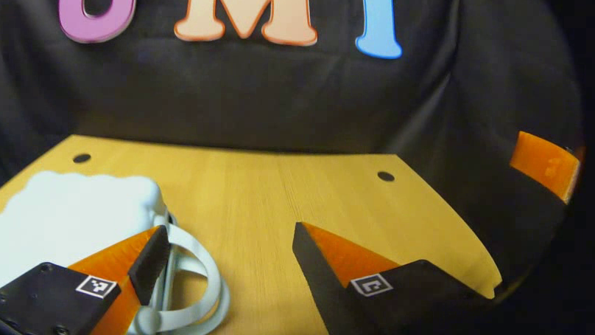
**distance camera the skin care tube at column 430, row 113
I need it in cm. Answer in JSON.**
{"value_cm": null}

